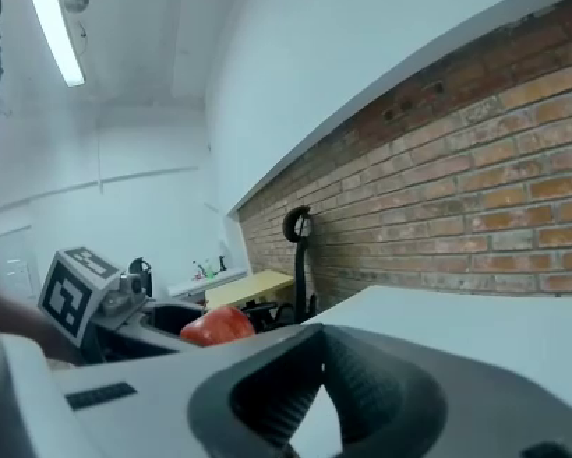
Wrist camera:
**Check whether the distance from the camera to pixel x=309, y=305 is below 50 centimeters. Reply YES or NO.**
NO

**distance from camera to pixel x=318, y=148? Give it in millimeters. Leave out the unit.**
946

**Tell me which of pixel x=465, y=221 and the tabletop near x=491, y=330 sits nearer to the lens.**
tabletop near x=491, y=330

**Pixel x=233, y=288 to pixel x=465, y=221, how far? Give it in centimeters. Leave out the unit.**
147.6

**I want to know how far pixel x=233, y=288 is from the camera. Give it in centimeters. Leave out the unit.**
154.9

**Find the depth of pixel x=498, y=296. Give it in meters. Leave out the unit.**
0.371

